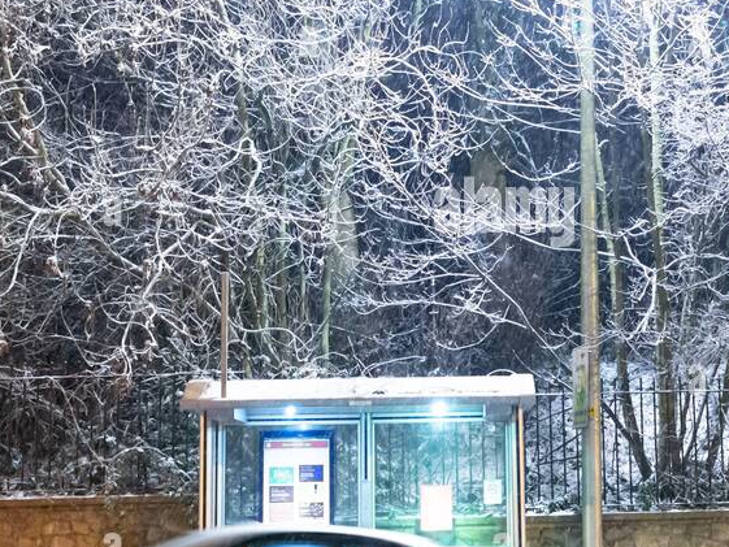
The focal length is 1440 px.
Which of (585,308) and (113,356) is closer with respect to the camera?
(585,308)

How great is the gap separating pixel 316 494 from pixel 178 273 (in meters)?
5.40

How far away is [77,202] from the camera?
58.6 ft

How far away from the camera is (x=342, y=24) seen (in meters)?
18.4

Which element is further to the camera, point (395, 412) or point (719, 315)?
point (719, 315)

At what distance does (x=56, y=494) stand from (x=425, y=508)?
15.5 feet

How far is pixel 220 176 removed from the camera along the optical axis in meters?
18.6

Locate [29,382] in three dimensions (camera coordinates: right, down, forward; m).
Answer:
(-3.85, 1.26, 17.13)

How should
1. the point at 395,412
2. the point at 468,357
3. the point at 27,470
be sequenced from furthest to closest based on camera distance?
the point at 468,357, the point at 27,470, the point at 395,412

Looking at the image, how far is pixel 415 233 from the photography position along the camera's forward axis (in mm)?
22184

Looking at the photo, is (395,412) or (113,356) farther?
(113,356)

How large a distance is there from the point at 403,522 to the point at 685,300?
5288 mm

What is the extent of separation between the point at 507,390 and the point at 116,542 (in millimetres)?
4825

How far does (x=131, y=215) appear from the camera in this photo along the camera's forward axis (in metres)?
19.0

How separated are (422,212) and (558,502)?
372cm

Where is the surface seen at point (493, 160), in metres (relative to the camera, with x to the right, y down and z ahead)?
(2.03, -1.79, 22.71)

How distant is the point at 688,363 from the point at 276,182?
5.77 metres

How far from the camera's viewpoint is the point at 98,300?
747 inches

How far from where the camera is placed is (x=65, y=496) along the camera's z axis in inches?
619

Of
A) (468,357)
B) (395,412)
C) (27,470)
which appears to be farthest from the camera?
(468,357)

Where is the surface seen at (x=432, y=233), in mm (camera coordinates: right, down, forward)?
(844, -501, 17924)

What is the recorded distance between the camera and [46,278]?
1913 centimetres

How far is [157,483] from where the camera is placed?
16330mm
